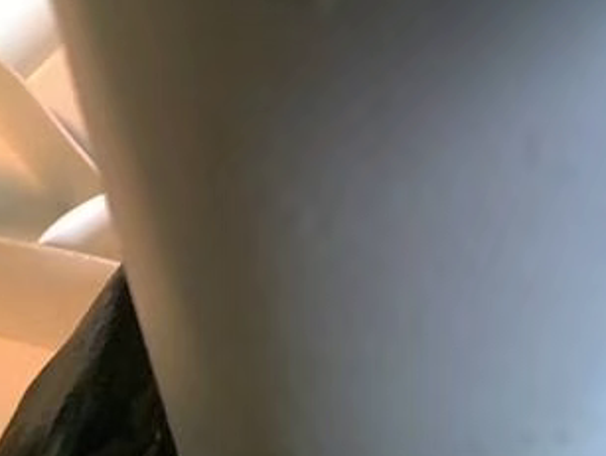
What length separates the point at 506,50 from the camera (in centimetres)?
4.4

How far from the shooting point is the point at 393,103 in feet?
0.150

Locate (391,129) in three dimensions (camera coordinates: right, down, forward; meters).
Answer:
(0.005, -0.006, 0.047)

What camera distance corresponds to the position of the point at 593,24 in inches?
1.69

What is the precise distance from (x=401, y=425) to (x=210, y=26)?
0.028m

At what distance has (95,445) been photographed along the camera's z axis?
2.50 inches

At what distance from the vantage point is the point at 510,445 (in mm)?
53

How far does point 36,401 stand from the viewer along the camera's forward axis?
6.9cm

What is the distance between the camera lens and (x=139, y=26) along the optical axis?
4.9 centimetres

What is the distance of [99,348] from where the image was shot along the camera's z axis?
0.069m

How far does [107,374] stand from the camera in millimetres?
67

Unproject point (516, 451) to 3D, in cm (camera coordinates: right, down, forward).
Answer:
(1.4, 1.4, 5.4)

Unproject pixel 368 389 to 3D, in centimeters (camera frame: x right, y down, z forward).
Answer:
(0.4, 1.0, 5.3)
